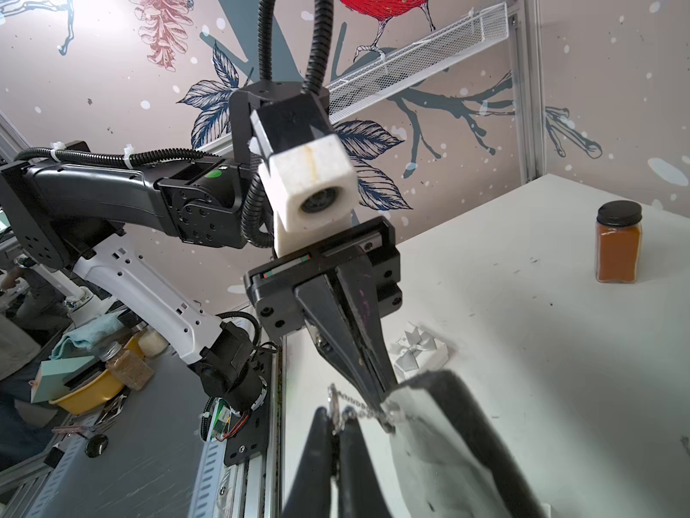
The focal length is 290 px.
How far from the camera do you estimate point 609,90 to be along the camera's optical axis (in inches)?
21.14

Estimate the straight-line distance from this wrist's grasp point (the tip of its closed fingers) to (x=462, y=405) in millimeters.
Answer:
43

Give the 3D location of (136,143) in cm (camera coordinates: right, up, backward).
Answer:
(-43.9, 22.7, -59.2)

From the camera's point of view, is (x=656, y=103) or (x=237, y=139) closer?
(x=237, y=139)

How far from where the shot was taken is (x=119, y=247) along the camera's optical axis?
0.368 m

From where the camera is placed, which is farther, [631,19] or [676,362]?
[631,19]

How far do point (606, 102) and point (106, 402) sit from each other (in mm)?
1208

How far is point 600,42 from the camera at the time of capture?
517mm

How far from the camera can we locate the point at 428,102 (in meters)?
0.666

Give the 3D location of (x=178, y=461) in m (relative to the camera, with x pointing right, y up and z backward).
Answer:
(-0.282, -0.318, -0.484)

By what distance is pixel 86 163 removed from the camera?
0.281 m

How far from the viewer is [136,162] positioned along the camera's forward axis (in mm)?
273

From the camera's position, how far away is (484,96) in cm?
68.2

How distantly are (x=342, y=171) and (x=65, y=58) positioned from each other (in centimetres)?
72.3

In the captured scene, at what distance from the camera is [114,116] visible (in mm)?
565

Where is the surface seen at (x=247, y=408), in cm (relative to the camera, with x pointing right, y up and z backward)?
(-16.7, -23.7, -49.3)

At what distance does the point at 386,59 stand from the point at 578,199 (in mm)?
469

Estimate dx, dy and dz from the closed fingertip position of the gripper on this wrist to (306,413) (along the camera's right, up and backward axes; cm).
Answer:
(-5.9, -18.1, -37.2)

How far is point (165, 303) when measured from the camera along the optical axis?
392 millimetres

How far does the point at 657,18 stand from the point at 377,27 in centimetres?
43.2

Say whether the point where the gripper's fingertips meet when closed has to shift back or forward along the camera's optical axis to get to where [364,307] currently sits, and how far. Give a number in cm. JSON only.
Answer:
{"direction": "forward", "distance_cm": 6.3}

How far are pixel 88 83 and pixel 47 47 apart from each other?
7.2 cm

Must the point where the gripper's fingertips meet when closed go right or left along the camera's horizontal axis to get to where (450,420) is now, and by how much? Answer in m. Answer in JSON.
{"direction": "right", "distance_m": 0.039}

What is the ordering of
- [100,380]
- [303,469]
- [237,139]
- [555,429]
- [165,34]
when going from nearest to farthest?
[303,469], [237,139], [555,429], [165,34], [100,380]

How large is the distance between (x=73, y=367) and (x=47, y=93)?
1.739 feet

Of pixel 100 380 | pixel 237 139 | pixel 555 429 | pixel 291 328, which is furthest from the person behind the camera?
pixel 100 380

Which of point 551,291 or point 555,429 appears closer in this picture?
point 555,429
